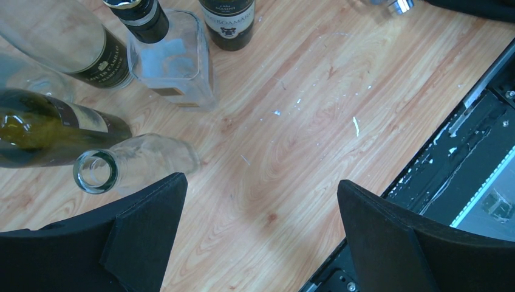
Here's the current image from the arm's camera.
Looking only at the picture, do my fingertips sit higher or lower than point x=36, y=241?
higher
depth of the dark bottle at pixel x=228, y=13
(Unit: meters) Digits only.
0.311
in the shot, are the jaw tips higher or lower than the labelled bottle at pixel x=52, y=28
lower
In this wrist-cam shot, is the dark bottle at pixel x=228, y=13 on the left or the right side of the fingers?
left
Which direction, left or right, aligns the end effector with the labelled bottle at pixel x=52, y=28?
left
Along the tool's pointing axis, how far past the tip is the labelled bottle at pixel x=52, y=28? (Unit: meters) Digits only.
0.171
